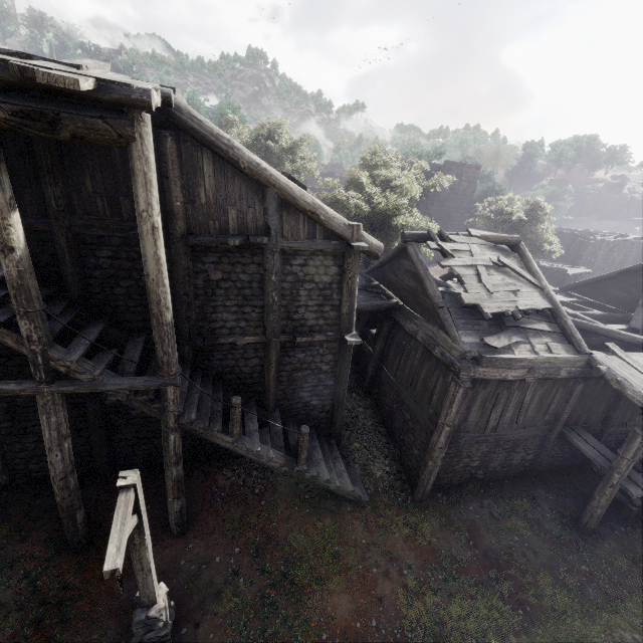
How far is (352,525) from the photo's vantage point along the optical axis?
10102 mm

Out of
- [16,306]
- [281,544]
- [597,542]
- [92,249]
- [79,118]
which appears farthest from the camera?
[597,542]

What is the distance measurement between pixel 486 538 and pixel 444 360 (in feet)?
19.2

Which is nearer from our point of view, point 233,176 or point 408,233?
point 233,176

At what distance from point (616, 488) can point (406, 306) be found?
345 inches

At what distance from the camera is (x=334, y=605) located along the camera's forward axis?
818 cm

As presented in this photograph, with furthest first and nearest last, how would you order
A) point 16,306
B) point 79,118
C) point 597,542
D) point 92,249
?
point 597,542, point 92,249, point 16,306, point 79,118

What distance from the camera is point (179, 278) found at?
336 inches

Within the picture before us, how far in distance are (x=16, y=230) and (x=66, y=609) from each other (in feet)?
27.3

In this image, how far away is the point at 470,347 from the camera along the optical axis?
32.9ft

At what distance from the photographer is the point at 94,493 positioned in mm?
9703

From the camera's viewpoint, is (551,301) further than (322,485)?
Yes

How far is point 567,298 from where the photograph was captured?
18.8 m

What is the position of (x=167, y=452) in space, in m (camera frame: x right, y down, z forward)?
(-3.83, 3.26, 7.99)

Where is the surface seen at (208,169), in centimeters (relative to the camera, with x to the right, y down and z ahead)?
(-275, -370, 781)

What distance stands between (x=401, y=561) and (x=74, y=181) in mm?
13000

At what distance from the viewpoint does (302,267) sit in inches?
371

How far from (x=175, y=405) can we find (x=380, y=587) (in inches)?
288

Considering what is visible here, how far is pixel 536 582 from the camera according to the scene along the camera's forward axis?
928cm

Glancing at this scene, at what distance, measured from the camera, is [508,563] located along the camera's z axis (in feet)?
31.8

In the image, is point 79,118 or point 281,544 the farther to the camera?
point 281,544

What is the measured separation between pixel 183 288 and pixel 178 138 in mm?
3599

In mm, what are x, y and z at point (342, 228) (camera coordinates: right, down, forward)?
(585, -2638, 9125)
